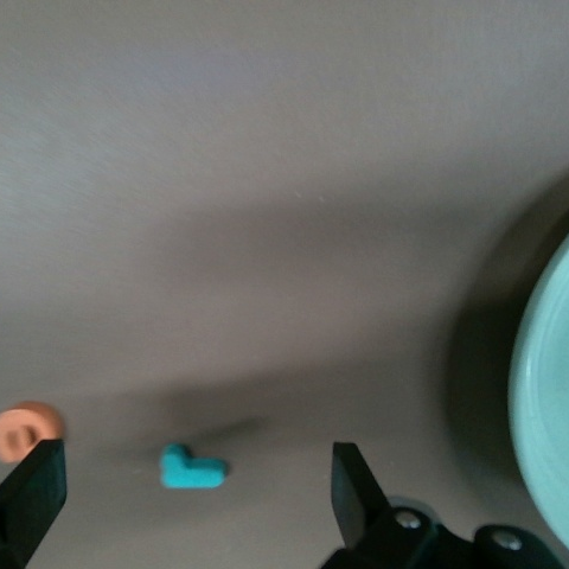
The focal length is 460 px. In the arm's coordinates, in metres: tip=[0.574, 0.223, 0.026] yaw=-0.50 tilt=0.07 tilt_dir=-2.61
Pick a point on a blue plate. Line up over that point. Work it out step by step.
Blue plate: pixel (560, 366)
Going straight down, the gripper lands at: (209, 413)
Offset right in the image ~ 0.139 m
Offset up in the image ~ 0.023 m
Image right, in the arm's axes = (cos(yaw), sin(yaw)) = (cos(-0.50), sin(-0.50)) = (0.878, -0.479)
Image up, in the arm's axes = (-sin(yaw), cos(yaw)) = (0.479, 0.878)
Move = offset right * image right + offset up * image up = 0.139 * (0.878, -0.479) + 0.023 * (0.479, 0.878) = (0.133, -0.046) m
New position = tip + move = (0.574, 0.223) + (0.133, -0.046) = (0.707, 0.177) m
Length of the move = sqrt(0.133**2 + (-0.046)**2) = 0.141 m
Lined up to begin with (within 0.02 m)? 0.141 >= 0.02, so no
